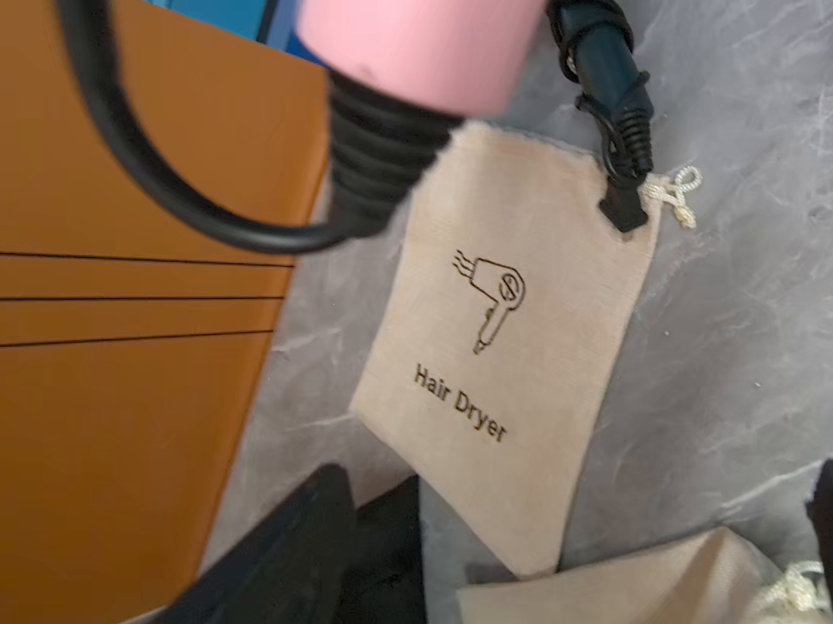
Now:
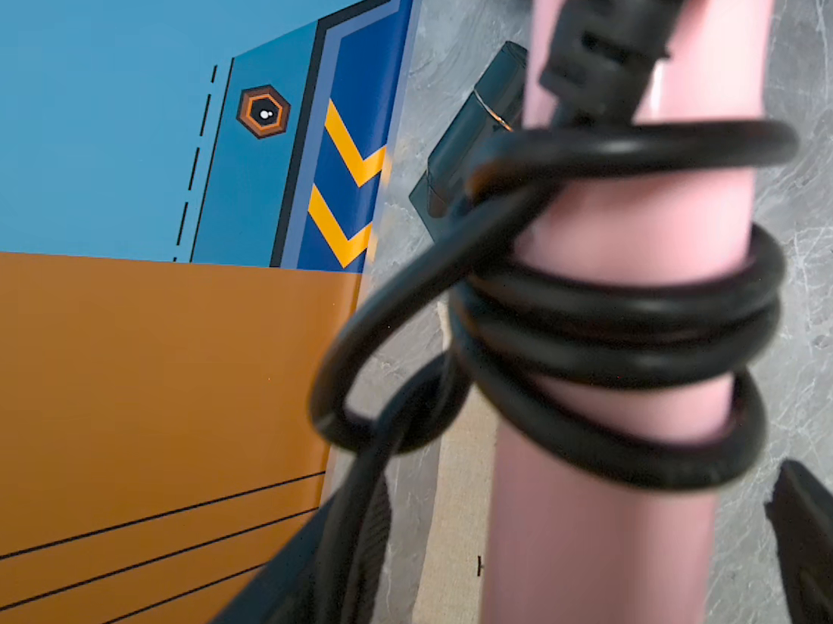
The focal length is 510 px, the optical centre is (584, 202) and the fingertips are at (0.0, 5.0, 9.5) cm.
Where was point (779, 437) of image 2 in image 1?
[744, 306]
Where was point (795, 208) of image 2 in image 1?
[831, 59]
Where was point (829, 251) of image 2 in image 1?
out of view
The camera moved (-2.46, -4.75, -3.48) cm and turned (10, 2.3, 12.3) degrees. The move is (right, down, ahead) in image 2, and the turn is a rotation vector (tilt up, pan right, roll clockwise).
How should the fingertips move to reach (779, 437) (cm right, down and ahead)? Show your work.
Same point in image 1: (744, 306)
Lens distortion: small, but non-square pixels can throw off triangulation
Estimated depth ≈ 28.4 cm
Right of the camera ≈ 10.9 cm
Down from the camera ≈ 12.3 cm
From the fingertips = (right, down, depth) − fingertips = (10.9, 12.3, 28.4) − (0.0, 5.0, 9.5) = (10.9, 7.3, 18.9) cm
Between the fingers? no
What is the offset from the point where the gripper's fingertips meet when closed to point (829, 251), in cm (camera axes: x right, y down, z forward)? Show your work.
Same point in image 1: out of view, so can't triangulate
Estimated depth ≈ 28.4 cm
Right of the camera = (x − centre x) × depth / focal length = (829 − 584) × 28.4 / 510 = 13.6 cm
Down from the camera = (y − centre y) × depth / focal length = (251 − 202) × 28.4 / 510 = 2.7 cm
From the fingertips = (right, down, depth) − fingertips = (13.6, 2.7, 28.4) − (0.0, 5.0, 9.5) = (13.6, -2.3, 18.9) cm
Between the fingers? no
